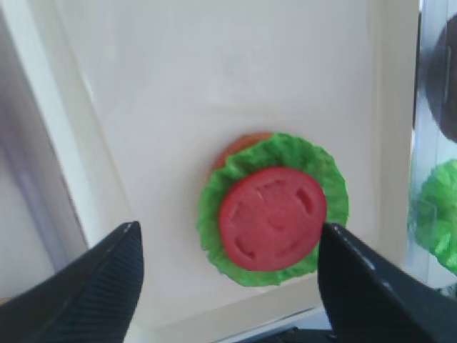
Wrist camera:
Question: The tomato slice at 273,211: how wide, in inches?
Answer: About 3.2 in, judging by the image.

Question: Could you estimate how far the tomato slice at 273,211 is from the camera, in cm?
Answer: About 24.6 cm from the camera.

